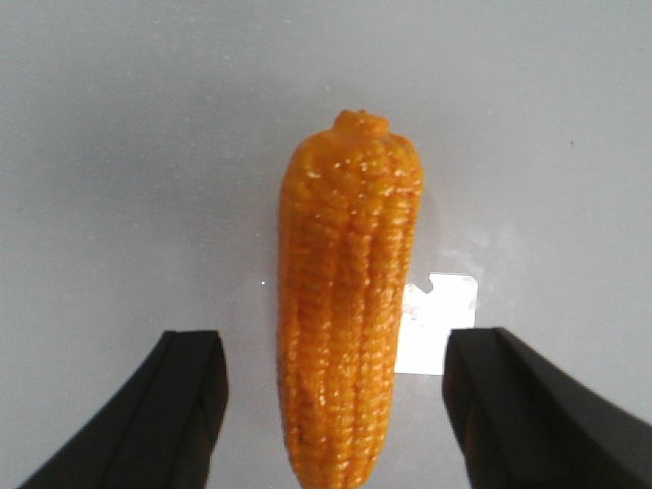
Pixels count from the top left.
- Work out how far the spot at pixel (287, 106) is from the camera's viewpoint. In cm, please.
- It's 18.6cm away.
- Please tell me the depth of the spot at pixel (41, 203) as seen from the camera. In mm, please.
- Roughly 192mm.
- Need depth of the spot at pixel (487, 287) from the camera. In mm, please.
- 197mm from the camera.
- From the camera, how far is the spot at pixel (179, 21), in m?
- Estimated at 0.182m.
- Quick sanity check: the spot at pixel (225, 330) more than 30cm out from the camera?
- no
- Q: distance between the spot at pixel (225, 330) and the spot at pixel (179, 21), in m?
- About 0.117m, straight-line.
